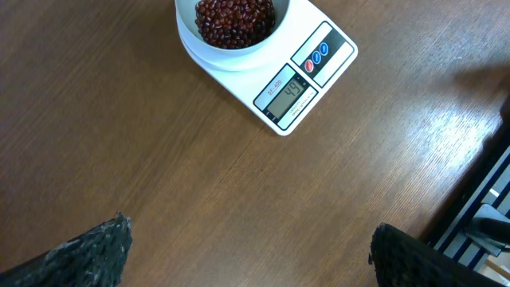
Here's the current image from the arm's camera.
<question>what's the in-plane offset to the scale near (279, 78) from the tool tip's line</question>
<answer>Right 3.0 centimetres, then up 0.3 centimetres.</answer>
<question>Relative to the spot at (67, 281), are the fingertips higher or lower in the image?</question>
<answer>Higher.</answer>
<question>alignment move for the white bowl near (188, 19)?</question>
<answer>Left 7.4 centimetres, then up 7.0 centimetres.</answer>
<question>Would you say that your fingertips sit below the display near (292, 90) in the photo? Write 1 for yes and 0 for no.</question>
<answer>1.</answer>
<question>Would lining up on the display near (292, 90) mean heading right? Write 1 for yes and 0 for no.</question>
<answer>1</answer>
